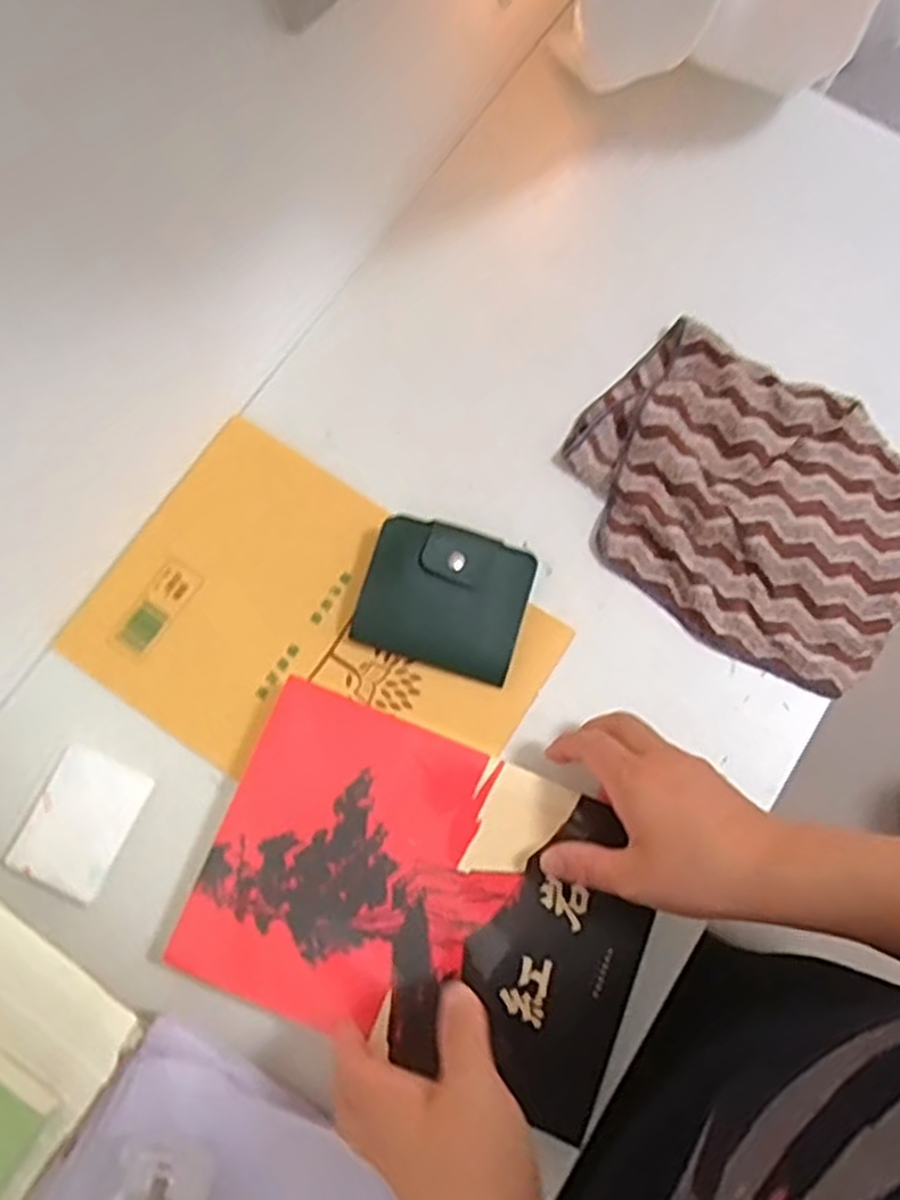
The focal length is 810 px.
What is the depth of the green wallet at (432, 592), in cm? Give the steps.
Opposite edges: (365, 573), (522, 622)
True span ≈ 9.7 cm
Apparent span = √((522 - 365)² + (622 - 573)²) = 164 px
Depth = focal length × true span / apparent span = 810 × 9.7 / 164 = 47.9 cm
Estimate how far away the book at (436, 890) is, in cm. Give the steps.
Opposite edges: (223, 813), (629, 993)
True span ≈ 23.2 cm
Apparent span = √((629 - 223)² + (993 - 813)²) = 444 px
Depth = focal length × true span / apparent span = 810 × 23.2 / 444 = 42.3 cm
